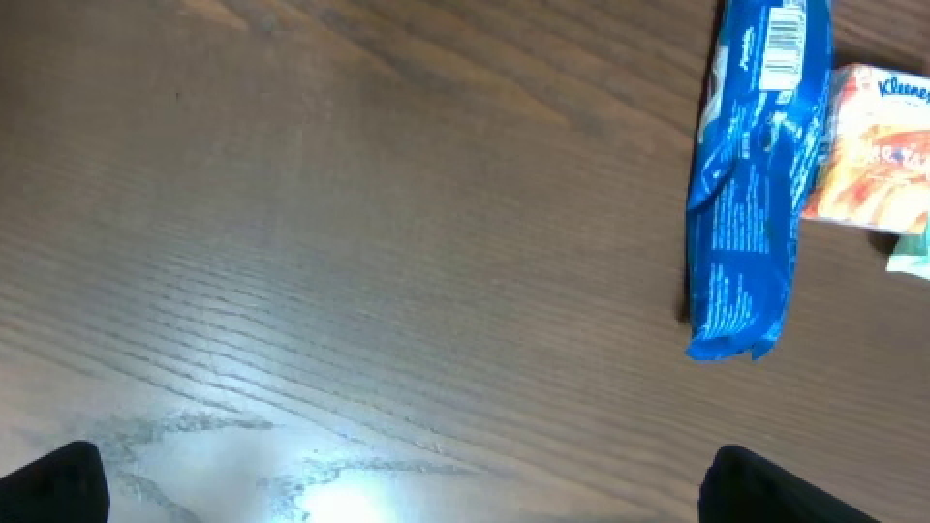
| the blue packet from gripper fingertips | 28 centimeters. |
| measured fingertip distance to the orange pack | 32 centimeters. |
